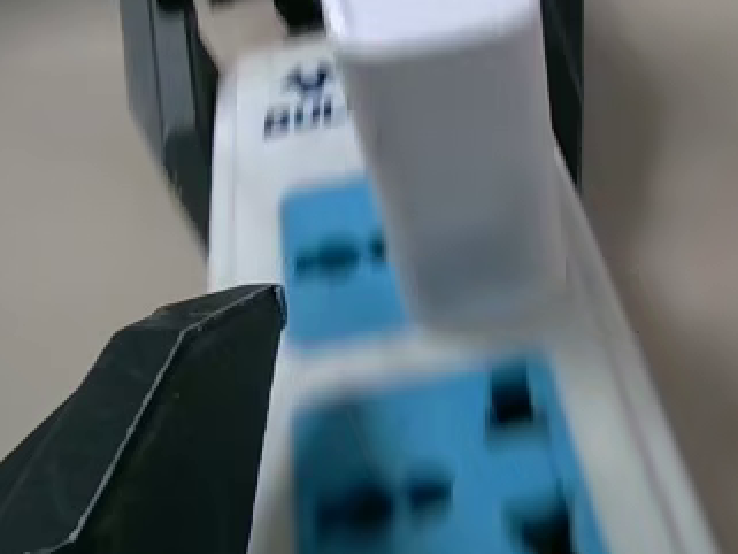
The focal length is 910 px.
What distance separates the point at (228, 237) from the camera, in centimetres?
15.1 cm from the camera.
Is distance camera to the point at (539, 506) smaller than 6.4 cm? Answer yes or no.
No.
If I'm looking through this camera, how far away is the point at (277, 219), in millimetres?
149 mm from the camera.
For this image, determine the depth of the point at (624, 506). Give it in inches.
4.1 in or so.
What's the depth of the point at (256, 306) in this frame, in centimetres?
The point at (256, 306) sits about 9.6 cm away.
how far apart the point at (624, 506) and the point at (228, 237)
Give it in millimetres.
Best guess: 77 mm.
